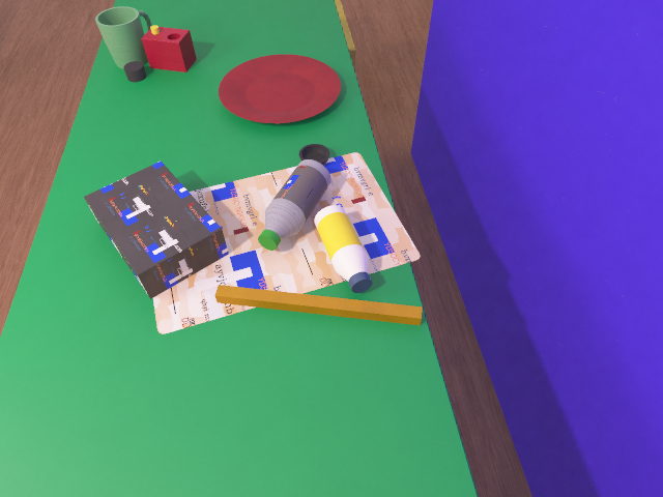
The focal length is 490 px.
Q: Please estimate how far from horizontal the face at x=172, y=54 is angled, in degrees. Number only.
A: 90
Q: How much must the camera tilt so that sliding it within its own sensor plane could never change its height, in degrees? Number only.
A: 39
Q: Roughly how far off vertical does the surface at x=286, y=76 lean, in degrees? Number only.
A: 88
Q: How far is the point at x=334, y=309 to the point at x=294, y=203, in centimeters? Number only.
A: 17
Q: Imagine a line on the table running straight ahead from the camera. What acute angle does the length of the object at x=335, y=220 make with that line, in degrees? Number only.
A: 18
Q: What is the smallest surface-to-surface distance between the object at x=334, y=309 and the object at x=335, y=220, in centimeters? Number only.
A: 1
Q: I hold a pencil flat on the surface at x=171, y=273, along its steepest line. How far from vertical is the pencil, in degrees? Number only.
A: 0
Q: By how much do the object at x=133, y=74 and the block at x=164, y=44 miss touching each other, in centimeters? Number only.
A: 2
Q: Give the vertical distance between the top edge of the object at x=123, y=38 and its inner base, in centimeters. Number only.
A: 9
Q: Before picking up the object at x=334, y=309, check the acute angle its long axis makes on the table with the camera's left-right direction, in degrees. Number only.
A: 8
